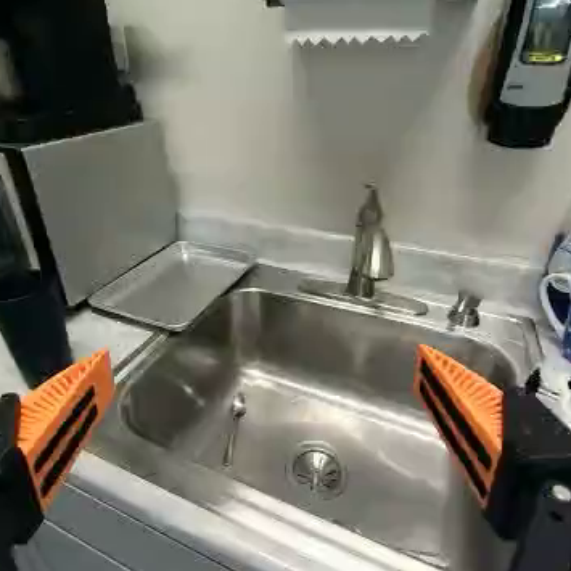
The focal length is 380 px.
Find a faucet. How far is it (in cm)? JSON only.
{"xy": [372, 250], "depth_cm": 53.1}
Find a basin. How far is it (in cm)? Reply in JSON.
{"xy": [336, 439], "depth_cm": 70.8}
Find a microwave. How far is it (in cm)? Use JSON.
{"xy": [76, 209], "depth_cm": 66.5}
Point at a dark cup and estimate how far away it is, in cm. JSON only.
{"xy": [26, 303], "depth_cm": 48.3}
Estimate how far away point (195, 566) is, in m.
0.42
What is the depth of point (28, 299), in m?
0.48
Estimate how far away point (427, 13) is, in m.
0.46
